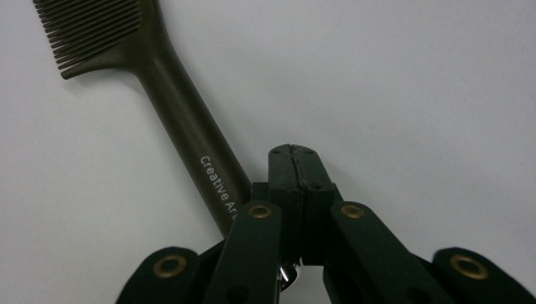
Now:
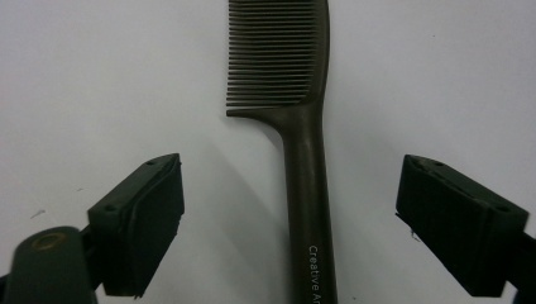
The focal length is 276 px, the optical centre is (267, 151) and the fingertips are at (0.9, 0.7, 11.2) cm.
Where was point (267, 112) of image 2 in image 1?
[105, 54]
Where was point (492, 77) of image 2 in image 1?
out of view
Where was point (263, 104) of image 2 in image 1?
[98, 47]
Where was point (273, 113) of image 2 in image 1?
[112, 52]
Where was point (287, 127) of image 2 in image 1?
[132, 58]
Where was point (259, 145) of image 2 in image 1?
[123, 99]
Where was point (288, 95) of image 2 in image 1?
[122, 26]
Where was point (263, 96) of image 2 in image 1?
[95, 39]
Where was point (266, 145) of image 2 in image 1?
[129, 95]
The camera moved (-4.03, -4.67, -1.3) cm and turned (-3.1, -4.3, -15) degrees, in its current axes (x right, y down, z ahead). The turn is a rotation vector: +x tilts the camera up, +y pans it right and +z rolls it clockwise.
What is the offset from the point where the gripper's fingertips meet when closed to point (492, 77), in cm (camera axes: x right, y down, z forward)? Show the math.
Match in image 1: out of view, so can't triangulate
Estimated depth ≈ 15.6 cm
Right of the camera ≈ 12.9 cm
Down from the camera ≈ -4.2 cm
From the fingertips = (right, down, depth) − fingertips = (12.9, -4.2, 15.6) − (0.9, 0.7, 11.2) = (12.0, -4.9, 4.4) cm
Between the fingers? no
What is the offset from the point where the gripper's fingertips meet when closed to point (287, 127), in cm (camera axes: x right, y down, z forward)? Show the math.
Match in image 1: (132, 58)
Lens distortion: small
With the camera's turn undone = (132, 58) rotated by (3.1, 4.3, 15) degrees = (184, 15)
Parallax in y = 15 − 127 = -112 px
Pixels from centre = 15 − 151 = -136 px
Depth = (focal length × move down − pixels from centre × move ahead) ÷ parallax = (276 × (-4.67) − (-136) × (-1.3)) ÷ (-112) = (-1288.92 − 176.8) ÷ (-112) = -1465.72 ÷ (-112) = 13.1 cm
Right of the camera = (x − centre x) × depth ÷ focal length = (287 − 267) × 13.1 ÷ 276 = 0.9 cm
Down from the camera = (y − centre y) × depth ÷ focal length = (127 − 151) × 13.1 ÷ 276 = -1.1 cm
From the fingertips = (right, down, depth) − fingertips = (0.9, -1.1, 13.1) − (0.9, 0.7, 11.2) = (0.0, -1.8, 1.9) cm
Between the fingers? no
